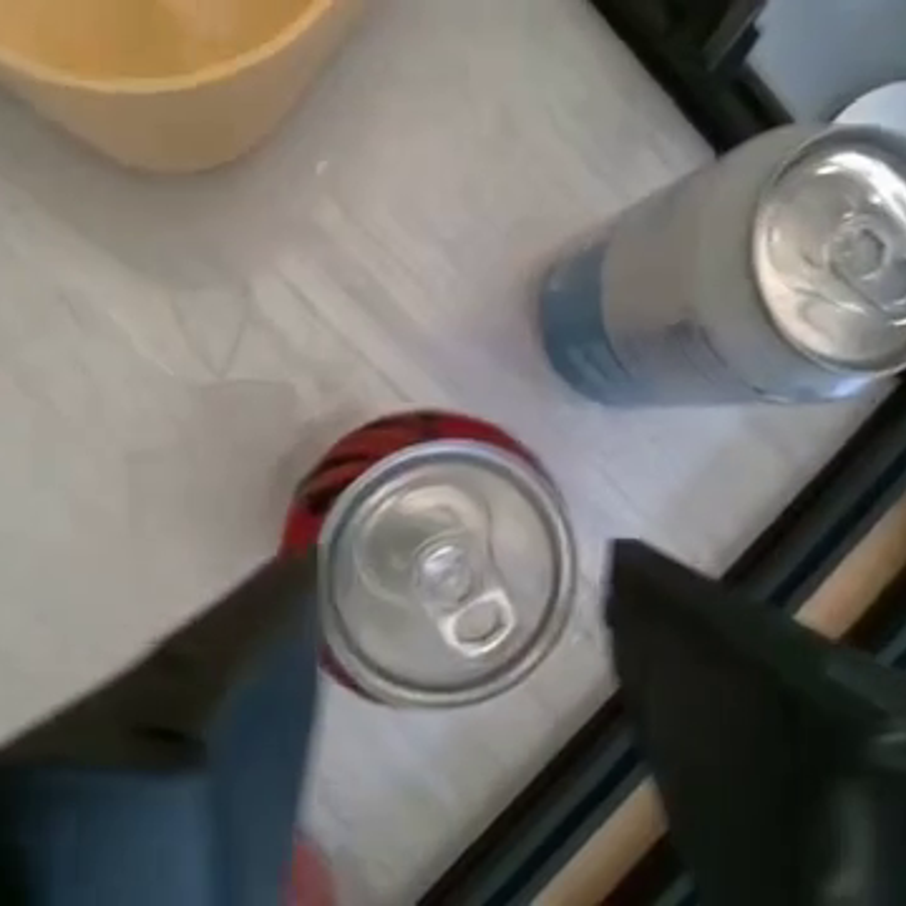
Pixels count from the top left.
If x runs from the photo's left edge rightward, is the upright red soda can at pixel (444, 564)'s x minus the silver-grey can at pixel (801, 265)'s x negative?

yes

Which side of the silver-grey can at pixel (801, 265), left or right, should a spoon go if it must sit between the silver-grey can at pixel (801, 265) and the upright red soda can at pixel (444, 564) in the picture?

left

